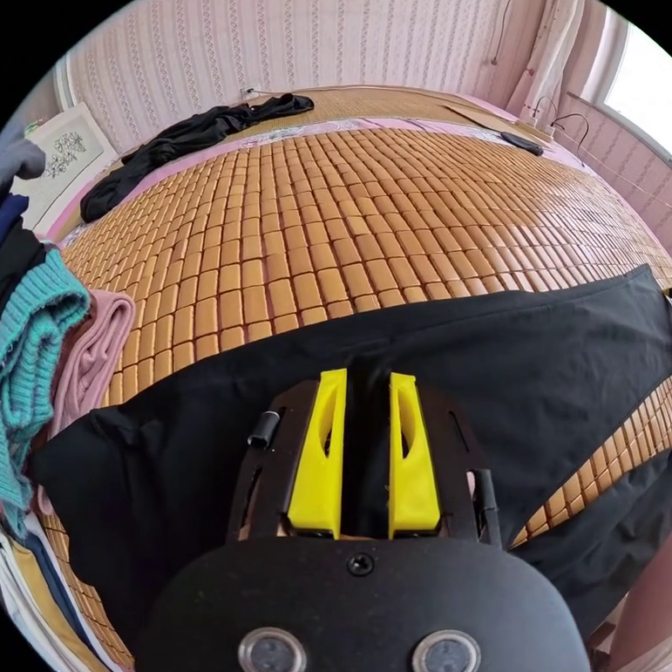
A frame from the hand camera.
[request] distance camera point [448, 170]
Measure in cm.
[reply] 46.2 cm
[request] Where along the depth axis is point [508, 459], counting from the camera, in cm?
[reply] 17.7 cm
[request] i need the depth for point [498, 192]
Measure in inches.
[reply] 16.8 in
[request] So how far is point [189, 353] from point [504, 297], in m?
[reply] 0.397 m
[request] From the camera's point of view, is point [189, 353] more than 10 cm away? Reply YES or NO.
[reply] YES
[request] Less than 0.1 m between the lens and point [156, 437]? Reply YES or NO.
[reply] NO
